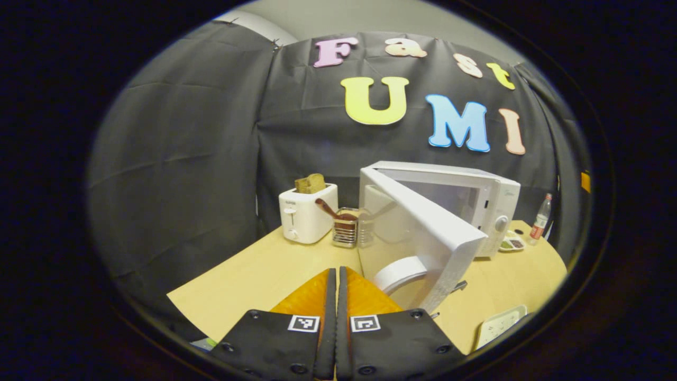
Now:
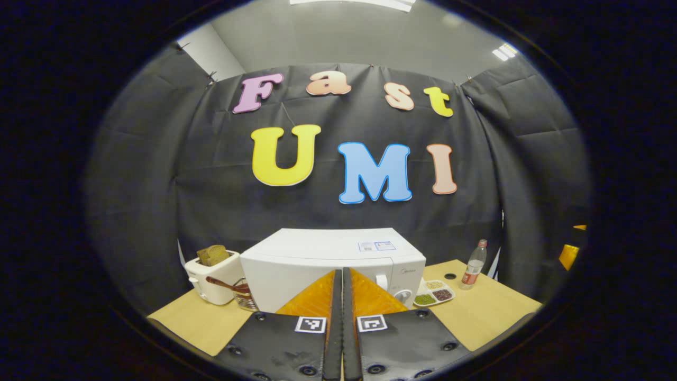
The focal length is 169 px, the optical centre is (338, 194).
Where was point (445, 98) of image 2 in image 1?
[505, 74]
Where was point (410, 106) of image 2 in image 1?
[480, 74]
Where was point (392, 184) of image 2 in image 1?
[474, 135]
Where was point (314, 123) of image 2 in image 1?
[401, 76]
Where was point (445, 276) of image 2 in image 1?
[515, 231]
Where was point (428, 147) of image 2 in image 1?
[500, 110]
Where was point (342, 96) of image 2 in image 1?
[420, 58]
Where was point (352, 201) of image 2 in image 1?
[440, 144]
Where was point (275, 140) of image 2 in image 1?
[367, 87]
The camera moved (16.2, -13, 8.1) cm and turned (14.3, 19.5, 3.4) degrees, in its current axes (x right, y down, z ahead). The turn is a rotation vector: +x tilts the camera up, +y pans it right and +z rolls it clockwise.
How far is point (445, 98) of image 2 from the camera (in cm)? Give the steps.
Same point in image 1: (505, 74)
Lens distortion: too large to triangulate
Depth: about 84.5 cm
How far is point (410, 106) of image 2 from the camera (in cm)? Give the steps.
Same point in image 1: (480, 74)
Lens distortion: too large to triangulate
Depth: about 81.6 cm
